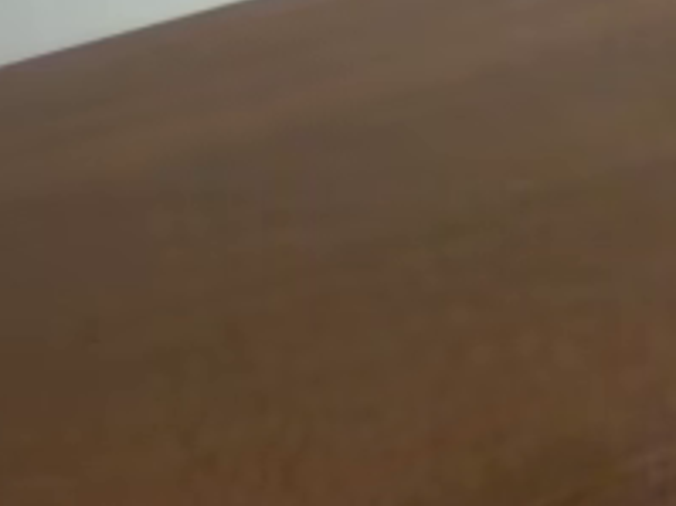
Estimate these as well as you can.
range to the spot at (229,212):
45 centimeters
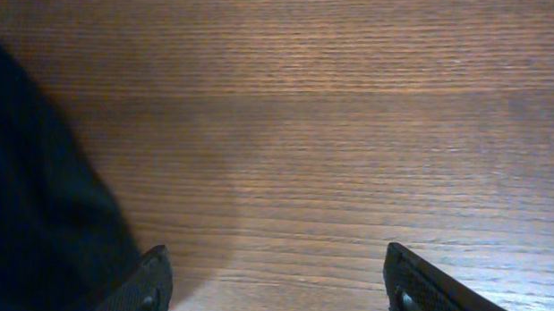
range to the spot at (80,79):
17 centimeters
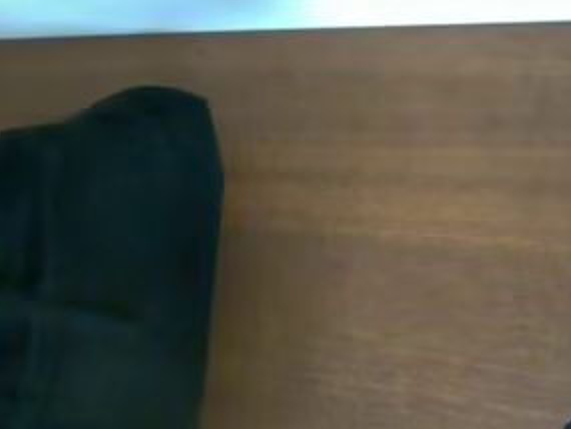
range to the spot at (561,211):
39 centimeters
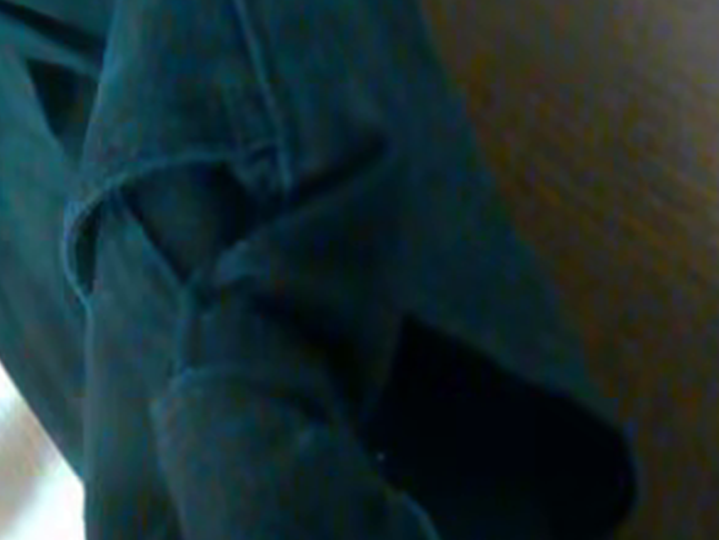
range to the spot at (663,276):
27 centimeters
